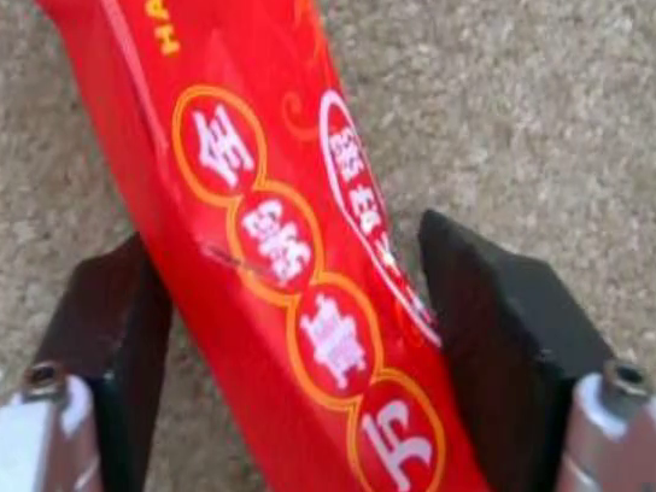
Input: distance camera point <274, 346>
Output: Estimated at 4.3 inches.
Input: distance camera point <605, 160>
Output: Estimated at 6.2 inches.
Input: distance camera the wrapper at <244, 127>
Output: Estimated at 4.4 inches.
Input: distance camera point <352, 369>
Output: Estimated at 4.5 inches.
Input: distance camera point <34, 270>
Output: Estimated at 5.2 inches.
